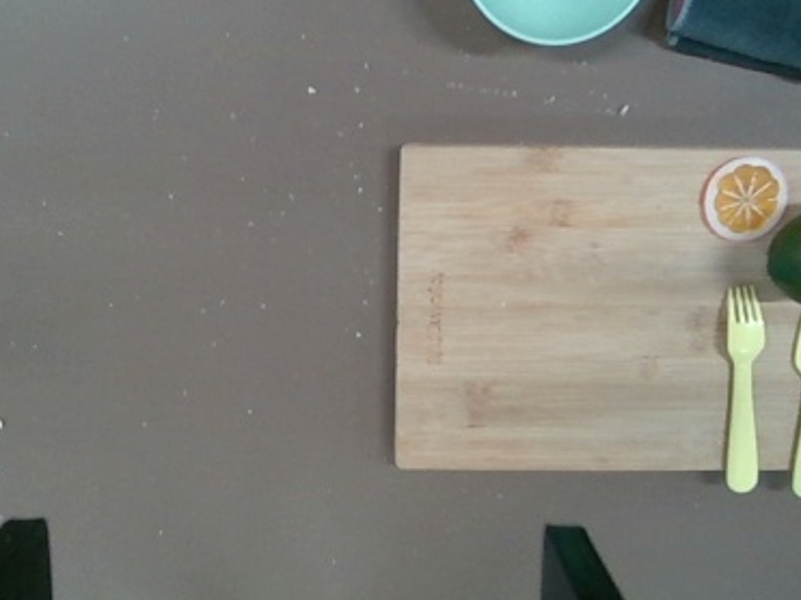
Question: Would the hand remain short of the cutting board at (566, 275) following a 20 centimeters forward move along its axis? Reply YES or NO.
Answer: YES.

Question: Need the left-right offset of the cutting board at (566, 275) wrt the fingertips. Tell me briefly.
Answer: It's 15.7 centimeters to the right.

